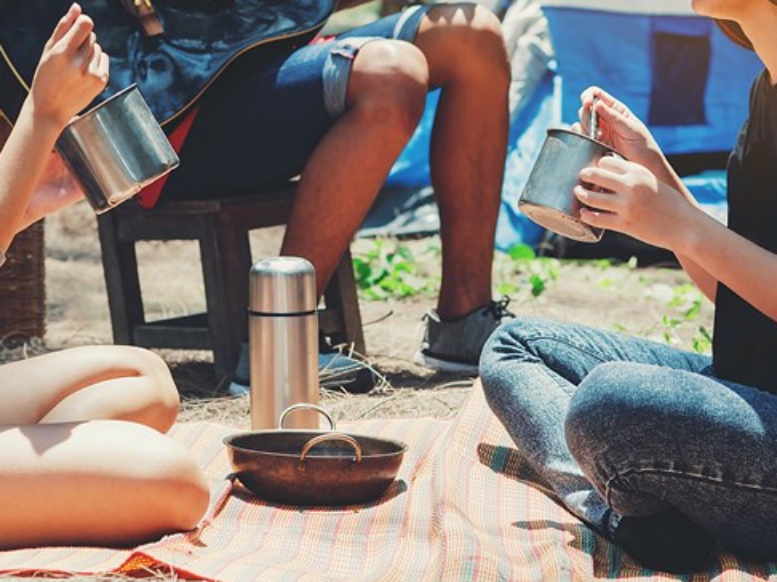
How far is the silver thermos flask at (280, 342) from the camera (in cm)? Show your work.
Edge pixels: (281, 256), (285, 428)
Real span ≈ 34.9 cm
Span in the image = √((285 − 281)² + (428 − 256)²) = 172 px
Focal length ≈ 1690 px
Depth = focal length × real span / span in the image = 1690 × 34.9 / 172 = 342.9 cm
